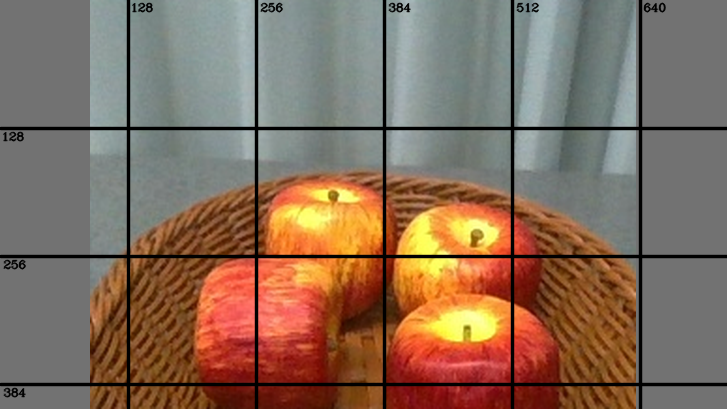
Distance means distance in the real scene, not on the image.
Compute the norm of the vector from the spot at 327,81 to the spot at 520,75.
about 6.7 in
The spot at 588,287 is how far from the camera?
about 13.9 in
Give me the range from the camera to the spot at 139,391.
about 11.8 in
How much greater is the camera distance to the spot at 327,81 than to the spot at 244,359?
about 16.0 in
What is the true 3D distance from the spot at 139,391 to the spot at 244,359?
about 1.9 in
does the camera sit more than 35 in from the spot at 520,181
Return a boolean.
false
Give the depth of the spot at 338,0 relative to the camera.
about 26.5 in
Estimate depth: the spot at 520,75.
about 26.5 in
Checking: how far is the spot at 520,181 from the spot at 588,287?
about 12.4 in
